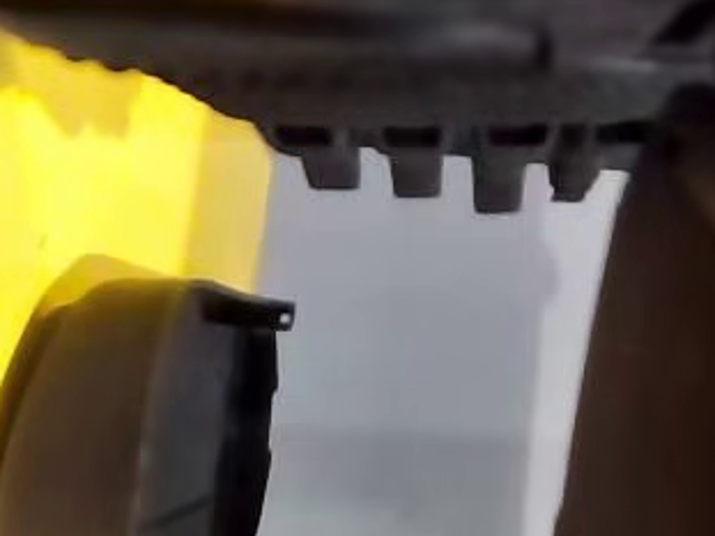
Q1. What's the spatial distance between the spot at (5, 330) and the spot at (663, 376), in cm?
A1. Looks like 20.2 centimeters.

Q2. Distance of the spot at (113, 291) from the lens, in cm?
A2. About 23.2 centimeters.

Q3. What depth does the camera see the spot at (640, 302) at, in cm?
A3. About 5.8 centimeters from the camera.

Q4. Say the depth of the spot at (122, 129). Answer in cm.
A4. The camera is 28.4 centimeters from the spot at (122, 129).

Q5. Are the camera and the spot at (5, 330) separated by more than 50 centimeters? Answer yes or no.
A5. No.

